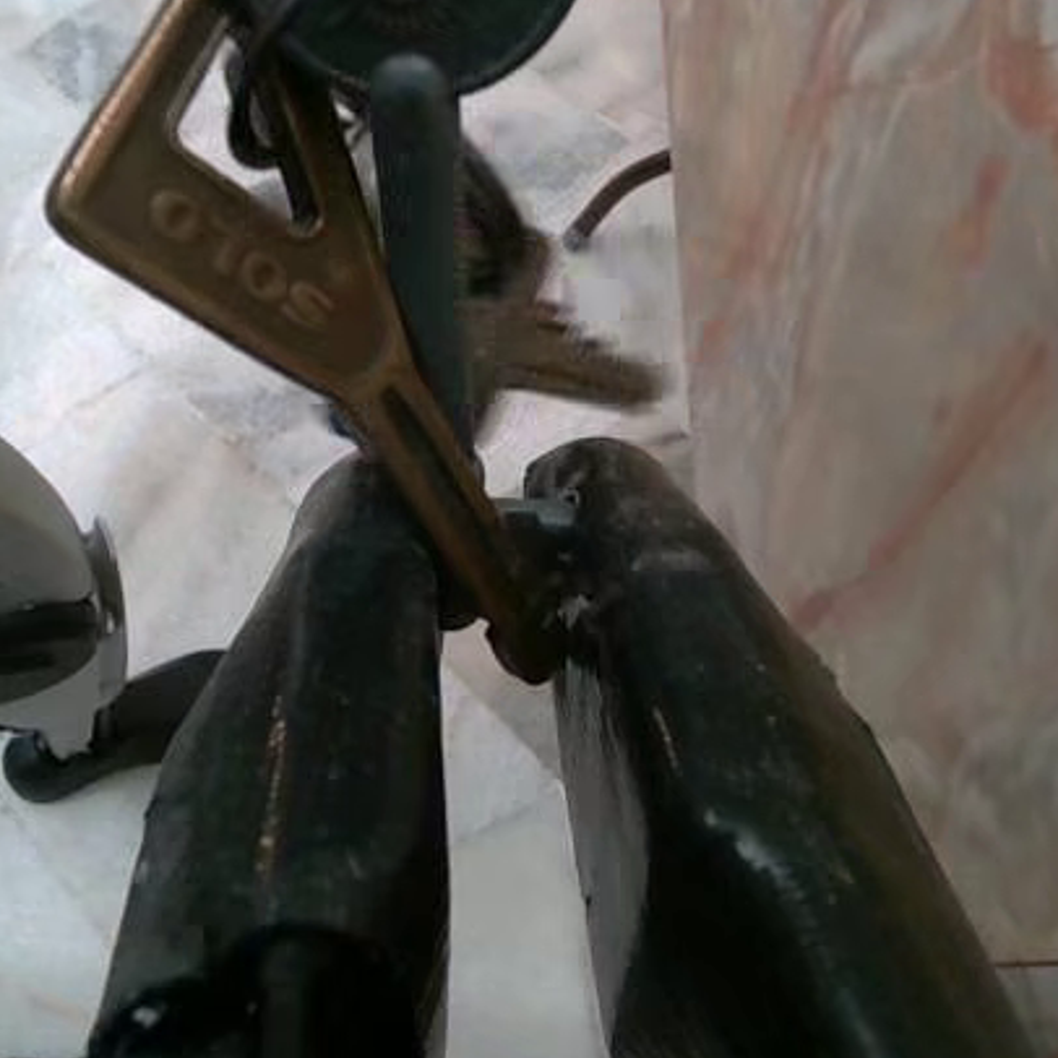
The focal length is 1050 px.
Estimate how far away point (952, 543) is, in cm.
32.8
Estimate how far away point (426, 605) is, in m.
0.072
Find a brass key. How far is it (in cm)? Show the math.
Location: (287, 290)
Endpoints: (124, 74), (549, 631)
Span in pixels = sqrt((549 - 124)**2 + (631 - 74)**2) = 701 px
Actual span ~ 5.2 cm
Distance = focal length * actual span / span in pixels = 1050 * 5.2 / 701 = 7.8 cm
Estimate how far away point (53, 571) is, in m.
0.435
